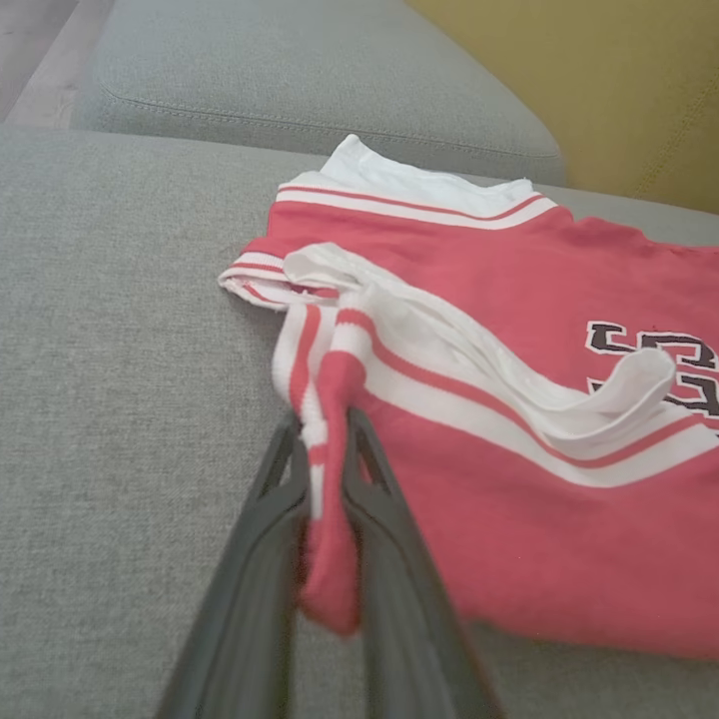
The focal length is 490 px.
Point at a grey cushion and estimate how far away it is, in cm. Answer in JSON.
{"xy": [263, 73], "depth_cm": 48.1}
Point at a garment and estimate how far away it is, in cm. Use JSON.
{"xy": [622, 397], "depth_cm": 15.3}
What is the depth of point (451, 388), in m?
0.13
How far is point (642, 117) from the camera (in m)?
0.54
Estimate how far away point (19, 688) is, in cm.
10.5
